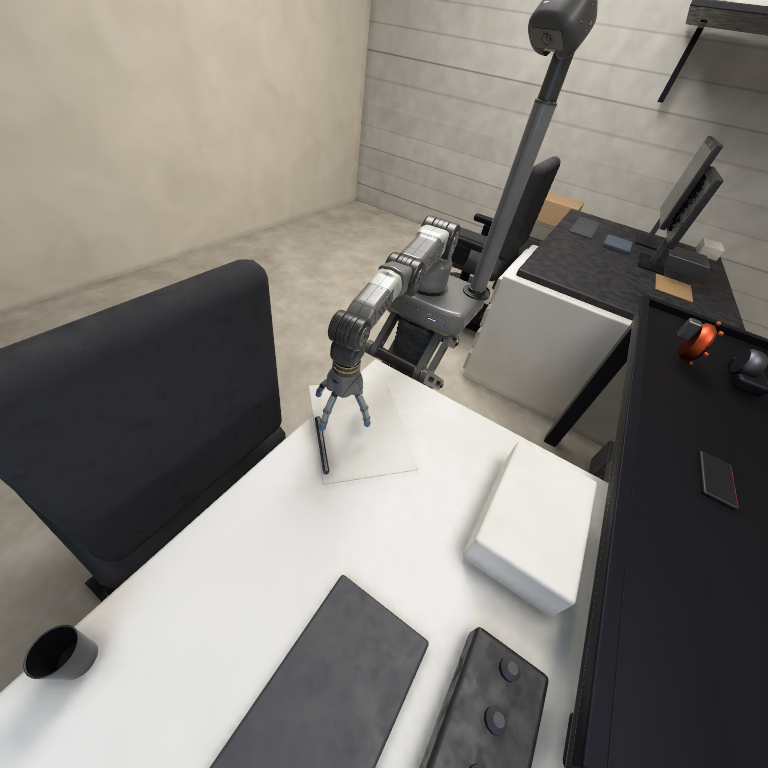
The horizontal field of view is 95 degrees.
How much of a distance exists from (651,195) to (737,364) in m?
2.699

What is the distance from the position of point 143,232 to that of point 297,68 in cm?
191.7

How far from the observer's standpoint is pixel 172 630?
53.8cm

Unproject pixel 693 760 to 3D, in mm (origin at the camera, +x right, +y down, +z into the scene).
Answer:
(404, 491, 453)

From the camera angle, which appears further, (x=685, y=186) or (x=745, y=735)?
(x=685, y=186)

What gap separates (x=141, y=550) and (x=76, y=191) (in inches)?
95.02

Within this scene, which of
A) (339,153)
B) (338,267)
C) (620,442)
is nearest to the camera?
(620,442)

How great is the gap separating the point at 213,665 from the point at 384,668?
0.837 ft

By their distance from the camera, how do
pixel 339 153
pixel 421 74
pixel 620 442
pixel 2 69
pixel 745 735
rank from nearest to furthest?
pixel 745 735 < pixel 620 442 < pixel 2 69 < pixel 421 74 < pixel 339 153

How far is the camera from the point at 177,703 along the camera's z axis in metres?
0.482

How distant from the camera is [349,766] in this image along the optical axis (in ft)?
1.495

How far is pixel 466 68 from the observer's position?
123.59 inches

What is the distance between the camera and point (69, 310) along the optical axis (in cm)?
219.0

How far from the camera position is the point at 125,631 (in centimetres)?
52.9

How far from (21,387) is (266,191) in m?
3.426

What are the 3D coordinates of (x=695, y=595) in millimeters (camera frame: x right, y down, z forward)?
(543, 369, 606)

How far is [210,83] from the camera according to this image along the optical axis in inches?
96.32

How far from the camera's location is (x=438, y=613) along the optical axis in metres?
0.605

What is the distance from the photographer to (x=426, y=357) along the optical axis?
121.4cm

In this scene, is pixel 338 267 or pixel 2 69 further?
pixel 338 267

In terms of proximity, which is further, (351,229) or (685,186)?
(351,229)

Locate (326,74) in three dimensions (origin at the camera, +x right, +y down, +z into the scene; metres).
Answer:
(-0.532, -2.863, 3.214)

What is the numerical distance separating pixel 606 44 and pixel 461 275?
2083 mm
